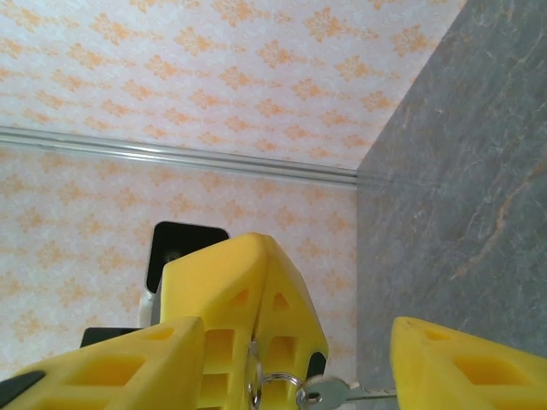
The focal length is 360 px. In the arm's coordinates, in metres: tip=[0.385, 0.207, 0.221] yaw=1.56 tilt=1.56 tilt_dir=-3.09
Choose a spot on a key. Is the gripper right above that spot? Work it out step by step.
Key: pixel (327, 393)
Where the gripper would land: (298, 333)
Error right in the picture ≈ -0.030 m (as if seen from straight overhead; perspective puts the point's pixel right of the landing spot)
Error up in the picture ≈ 0.004 m
Picture right, in the arm's axes = (cos(yaw), sin(yaw)) = (cos(1.56), sin(1.56)) = (0.011, 1.000)
Picture up, in the arm's axes = (-sin(yaw), cos(yaw)) = (-1.000, 0.011)
Move = error right * picture right + error up * picture up = -0.030 * (0.011, 1.000) + 0.004 * (-1.000, 0.011) = (-0.004, -0.030) m
Goal = tip + move = (0.385, 0.207) + (-0.004, -0.030) = (0.381, 0.177) m
Distance to move = sqrt((-0.004)^2 + (-0.030)^2) = 0.030 m
Lined up (within 0.02 m)? 0.030 >= 0.02, so no
